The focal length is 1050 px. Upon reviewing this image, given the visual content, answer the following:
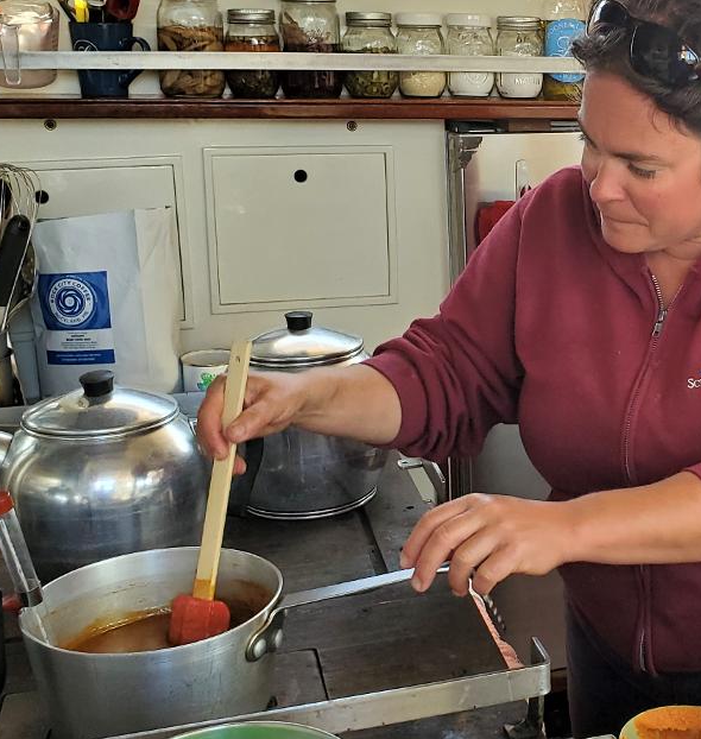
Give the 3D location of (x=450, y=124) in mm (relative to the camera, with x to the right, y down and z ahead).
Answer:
(220, -537, 2286)

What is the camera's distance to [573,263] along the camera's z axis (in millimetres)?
1208

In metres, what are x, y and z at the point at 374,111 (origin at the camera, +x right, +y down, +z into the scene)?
(0.05, -0.55, 2.24)

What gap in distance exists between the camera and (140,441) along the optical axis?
1150 millimetres

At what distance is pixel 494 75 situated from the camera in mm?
2307

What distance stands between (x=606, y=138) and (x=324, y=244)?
1.31 meters

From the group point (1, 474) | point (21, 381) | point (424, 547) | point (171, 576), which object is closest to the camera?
point (424, 547)

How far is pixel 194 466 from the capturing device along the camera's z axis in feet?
3.87

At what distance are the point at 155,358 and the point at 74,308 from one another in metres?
0.17

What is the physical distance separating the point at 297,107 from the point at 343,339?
3.11 feet

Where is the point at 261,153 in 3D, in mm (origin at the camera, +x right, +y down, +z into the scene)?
(-188, -460, 2249)

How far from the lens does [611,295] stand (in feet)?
3.83

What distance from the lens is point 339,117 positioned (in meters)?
2.23

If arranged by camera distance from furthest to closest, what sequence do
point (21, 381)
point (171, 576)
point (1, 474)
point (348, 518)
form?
1. point (21, 381)
2. point (348, 518)
3. point (1, 474)
4. point (171, 576)

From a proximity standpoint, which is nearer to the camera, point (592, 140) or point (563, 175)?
point (592, 140)

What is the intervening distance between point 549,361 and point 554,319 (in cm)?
5

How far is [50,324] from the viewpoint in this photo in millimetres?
1979

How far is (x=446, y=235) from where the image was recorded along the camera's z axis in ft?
7.70

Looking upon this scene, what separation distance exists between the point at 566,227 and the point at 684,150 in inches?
8.7

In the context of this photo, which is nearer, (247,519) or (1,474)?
(1,474)

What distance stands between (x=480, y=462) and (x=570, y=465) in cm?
107

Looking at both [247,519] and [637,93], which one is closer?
[637,93]

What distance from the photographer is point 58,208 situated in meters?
2.18
